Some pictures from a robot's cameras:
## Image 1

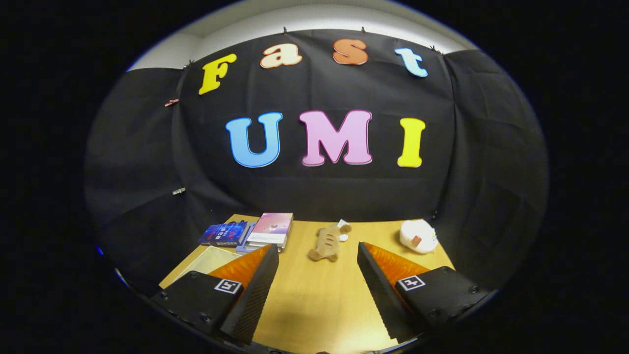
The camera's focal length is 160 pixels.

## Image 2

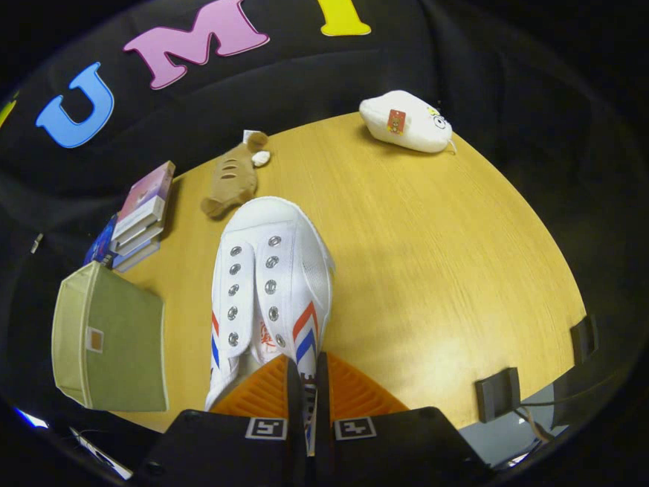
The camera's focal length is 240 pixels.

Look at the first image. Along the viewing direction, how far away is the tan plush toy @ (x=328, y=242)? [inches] 24.0
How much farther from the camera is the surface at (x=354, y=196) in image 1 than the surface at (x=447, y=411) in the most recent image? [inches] 26.6
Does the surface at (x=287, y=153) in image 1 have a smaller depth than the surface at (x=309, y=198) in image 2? No.
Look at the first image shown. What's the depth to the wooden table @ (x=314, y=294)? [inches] 16.2
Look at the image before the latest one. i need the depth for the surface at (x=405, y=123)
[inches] 27.4
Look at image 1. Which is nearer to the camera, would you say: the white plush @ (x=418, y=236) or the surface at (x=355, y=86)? white plush @ (x=418, y=236)
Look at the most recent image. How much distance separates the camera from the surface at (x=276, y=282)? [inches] 5.4
